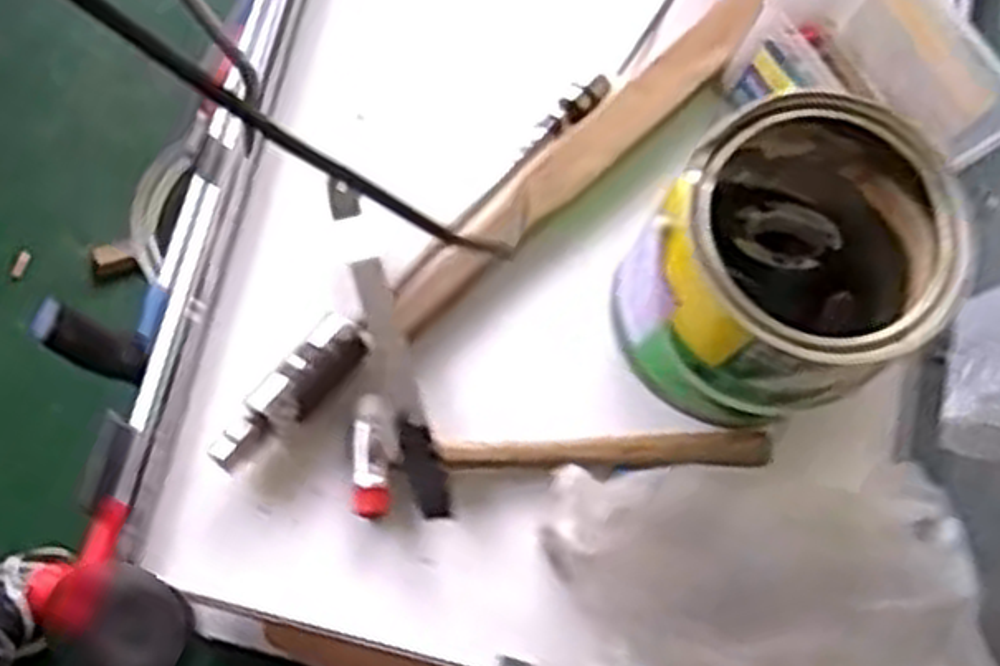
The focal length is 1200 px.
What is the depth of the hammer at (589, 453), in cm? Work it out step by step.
Edges: (397, 451), (769, 461)
Real span parallel to the image plane ≈ 23.0 cm
Span in pixels = √((769 − 397)² + (461 − 451)²) = 372 px
Depth = focal length × real span ÷ span in pixels = 1200 × 23.0 ÷ 372 = 74.2 cm
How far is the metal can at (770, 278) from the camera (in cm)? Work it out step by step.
Edges: (619, 263), (972, 263)
Real span parallel to the image plane ≈ 21.1 cm
Span in pixels = 972 − 619 = 353 px
Depth = focal length × real span ÷ span in pixels = 1200 × 21.1 ÷ 353 = 71.7 cm
